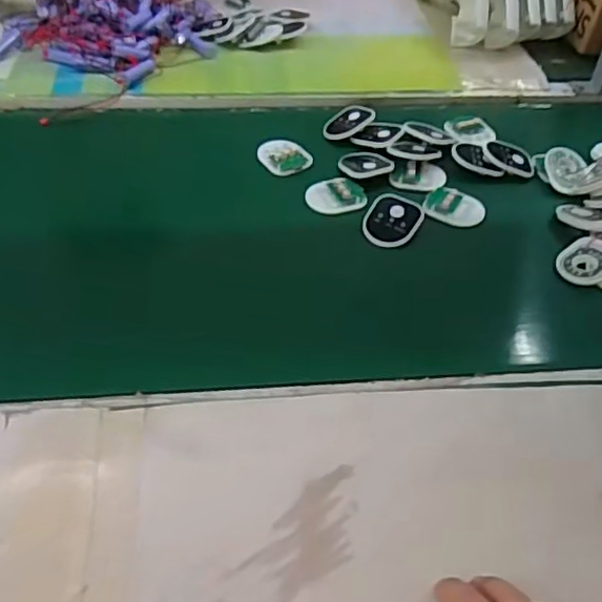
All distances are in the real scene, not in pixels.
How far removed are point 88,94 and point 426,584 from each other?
0.62 metres

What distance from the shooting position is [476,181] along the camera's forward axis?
65.7cm

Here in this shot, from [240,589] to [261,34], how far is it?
26.18 inches

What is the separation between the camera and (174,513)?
0.40 m

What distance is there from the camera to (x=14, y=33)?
2.542 ft

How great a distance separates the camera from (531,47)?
2.760 feet

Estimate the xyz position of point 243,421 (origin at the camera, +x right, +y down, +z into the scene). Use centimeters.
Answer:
(-4.0, 8.3, 43.9)

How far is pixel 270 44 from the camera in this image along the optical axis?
0.81 meters

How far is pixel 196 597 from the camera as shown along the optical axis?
0.37 metres

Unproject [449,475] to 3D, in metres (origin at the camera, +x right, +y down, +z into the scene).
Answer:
(0.098, 0.116, 0.423)

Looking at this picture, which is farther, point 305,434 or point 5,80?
point 5,80

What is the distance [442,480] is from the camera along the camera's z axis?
0.42 m

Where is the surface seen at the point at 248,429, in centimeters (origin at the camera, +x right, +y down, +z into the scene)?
(-3.6, 8.7, 43.7)

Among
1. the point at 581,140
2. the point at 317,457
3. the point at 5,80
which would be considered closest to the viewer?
the point at 317,457

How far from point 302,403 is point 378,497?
0.271ft

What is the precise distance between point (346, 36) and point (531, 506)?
0.64 metres

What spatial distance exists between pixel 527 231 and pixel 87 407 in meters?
0.42

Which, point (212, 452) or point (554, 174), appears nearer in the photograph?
point (212, 452)

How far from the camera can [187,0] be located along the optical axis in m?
0.86

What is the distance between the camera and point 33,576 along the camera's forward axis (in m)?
0.38

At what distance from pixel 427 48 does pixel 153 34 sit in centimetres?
34.8

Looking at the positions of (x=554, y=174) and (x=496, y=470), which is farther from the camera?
(x=554, y=174)

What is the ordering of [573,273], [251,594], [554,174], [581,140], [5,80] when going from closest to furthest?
[251,594]
[573,273]
[554,174]
[5,80]
[581,140]
